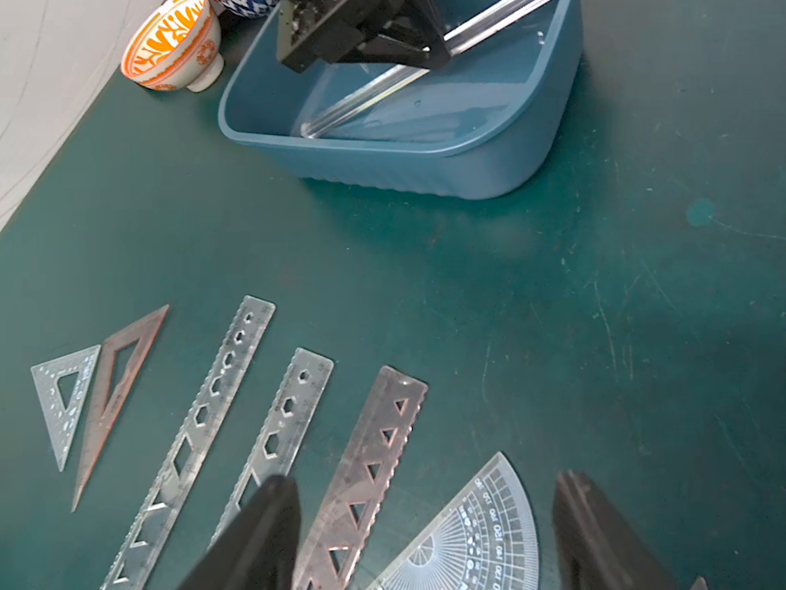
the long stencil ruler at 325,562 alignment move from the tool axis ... Left: 4.2 cm, down: 14.6 cm
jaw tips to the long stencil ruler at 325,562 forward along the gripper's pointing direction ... 7.7 cm
